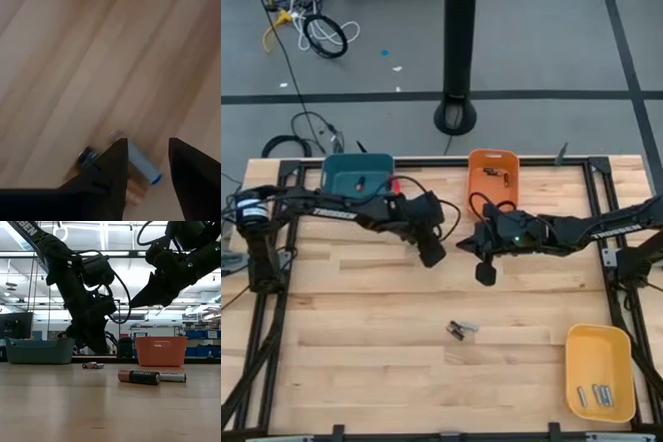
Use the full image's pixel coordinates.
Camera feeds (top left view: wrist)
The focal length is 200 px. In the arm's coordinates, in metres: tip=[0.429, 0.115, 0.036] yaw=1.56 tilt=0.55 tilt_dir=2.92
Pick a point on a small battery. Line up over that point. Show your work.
Small battery: pixel (141, 165)
Spot straight below the gripper: (138, 147)
Offset right in the image ≈ 0.001 m
Offset up in the image ≈ -0.012 m
Image right, in the arm's axes = (cos(yaw), sin(yaw)) = (cos(1.56), sin(1.56)) = (0.011, 1.000)
Image up, in the arm's axes = (-sin(yaw), cos(yaw)) = (-1.000, 0.011)
Move = offset right · image right + offset up · image up = 0.001 · (0.011, 1.000) + (-0.012) · (-1.000, 0.011) = (0.012, 0.001) m
Target = tip + move = (0.429, 0.115) + (0.012, 0.001) = (0.441, 0.116) m
Length of the move = √(0.012² + 0.001²) = 0.012 m
Lined up to begin with (within 0.02 m)? 0.012 < 0.02, so yes
